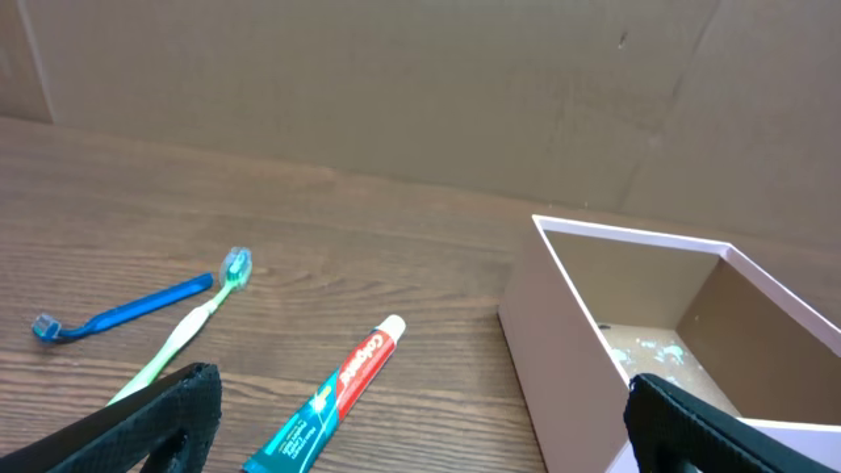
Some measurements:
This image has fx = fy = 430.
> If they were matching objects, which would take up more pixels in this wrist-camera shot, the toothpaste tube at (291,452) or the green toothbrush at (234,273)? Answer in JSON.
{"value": "the toothpaste tube"}
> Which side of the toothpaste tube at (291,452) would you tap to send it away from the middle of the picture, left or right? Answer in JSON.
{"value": "right"}
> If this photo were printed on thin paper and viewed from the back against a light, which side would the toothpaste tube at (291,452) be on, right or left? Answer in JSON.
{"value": "right"}
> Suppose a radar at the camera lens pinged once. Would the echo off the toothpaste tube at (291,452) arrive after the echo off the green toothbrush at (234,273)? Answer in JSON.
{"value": "no"}
